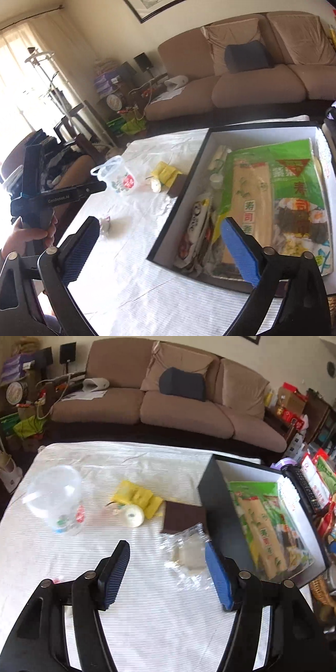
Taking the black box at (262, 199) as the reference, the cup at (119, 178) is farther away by 251 millimeters.
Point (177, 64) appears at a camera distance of 1360 millimeters.
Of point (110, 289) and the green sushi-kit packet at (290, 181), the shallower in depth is the green sushi-kit packet at (290, 181).
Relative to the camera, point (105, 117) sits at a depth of 1947 millimeters.
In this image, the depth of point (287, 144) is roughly 277 millimeters.
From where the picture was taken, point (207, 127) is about 1099 millimeters away.
